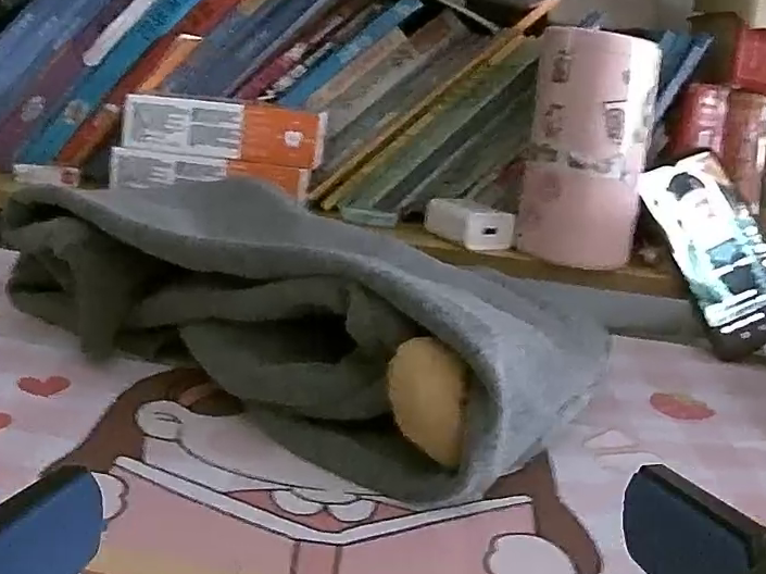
What's the camera depth reading for the phone?
Estimated at 53.7 centimetres.
How big is the pink cup along its longest side?
I'd say 16.2 centimetres.
Say the depth of the garment.
I'd estimate 33.3 centimetres.
